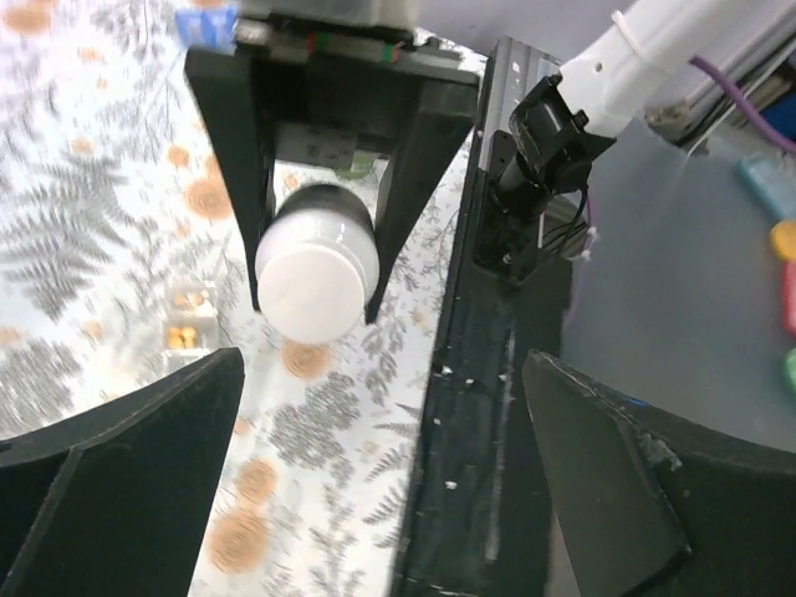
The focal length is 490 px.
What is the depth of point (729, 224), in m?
0.66
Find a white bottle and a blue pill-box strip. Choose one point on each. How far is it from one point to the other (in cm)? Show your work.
White bottle: pixel (316, 266), depth ≈ 17.1 cm
Blue pill-box strip: pixel (764, 174), depth ≈ 71.7 cm
Gap in the image plane ≈ 61.1 cm
Depth gap = 71.7 - 17.1 = 54.6 cm
Distance = √(gap in the image plane² + depth gap²) = √(61.1² + 54.6²) = 81.9 cm
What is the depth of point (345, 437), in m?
0.39
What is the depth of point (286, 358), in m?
0.40
